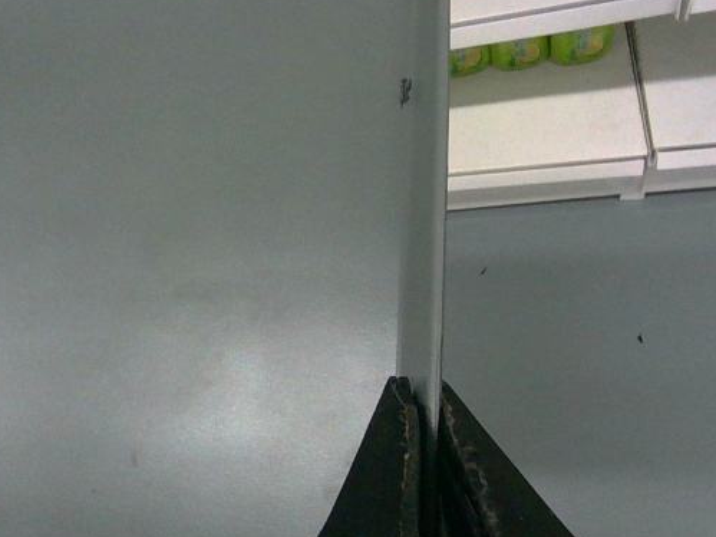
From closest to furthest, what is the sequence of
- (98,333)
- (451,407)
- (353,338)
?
(451,407), (353,338), (98,333)

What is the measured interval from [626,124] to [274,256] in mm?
905

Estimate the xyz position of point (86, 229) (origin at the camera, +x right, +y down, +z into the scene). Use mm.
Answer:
(-64, -9, 135)

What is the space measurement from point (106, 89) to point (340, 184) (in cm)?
6.7

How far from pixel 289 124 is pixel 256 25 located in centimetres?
2.9

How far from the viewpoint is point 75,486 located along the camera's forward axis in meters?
0.122

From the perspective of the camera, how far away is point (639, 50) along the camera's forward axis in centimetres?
92.8

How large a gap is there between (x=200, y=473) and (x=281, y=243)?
0.050 metres

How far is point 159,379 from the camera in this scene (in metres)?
0.121

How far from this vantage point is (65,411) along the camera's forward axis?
126 mm

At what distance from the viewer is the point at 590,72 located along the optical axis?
36.63 inches

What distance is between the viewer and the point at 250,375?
11.4 centimetres

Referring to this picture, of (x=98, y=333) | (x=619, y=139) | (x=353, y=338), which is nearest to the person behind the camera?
(x=353, y=338)

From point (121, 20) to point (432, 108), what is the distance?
0.280 feet

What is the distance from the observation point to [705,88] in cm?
87.3

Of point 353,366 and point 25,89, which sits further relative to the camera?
point 25,89

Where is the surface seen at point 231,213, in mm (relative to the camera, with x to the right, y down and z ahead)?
(-27, -12, 121)

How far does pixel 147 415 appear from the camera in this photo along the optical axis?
120 mm

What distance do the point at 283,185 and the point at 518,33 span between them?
0.711 metres

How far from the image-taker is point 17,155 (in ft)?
0.481

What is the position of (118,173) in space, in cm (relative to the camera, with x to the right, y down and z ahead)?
(-5.7, -2.3, 13.5)
